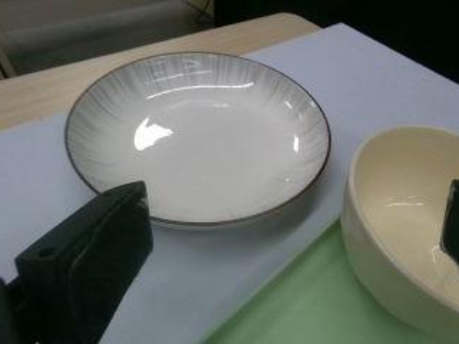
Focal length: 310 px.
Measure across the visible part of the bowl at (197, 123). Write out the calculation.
Actual span ≈ 17.3 cm
Edges: (66, 141), (330, 141)
Apparent span = 330 - 66 = 264 px
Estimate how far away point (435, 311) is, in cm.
12.2
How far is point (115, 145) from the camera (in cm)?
22.3
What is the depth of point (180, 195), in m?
0.206
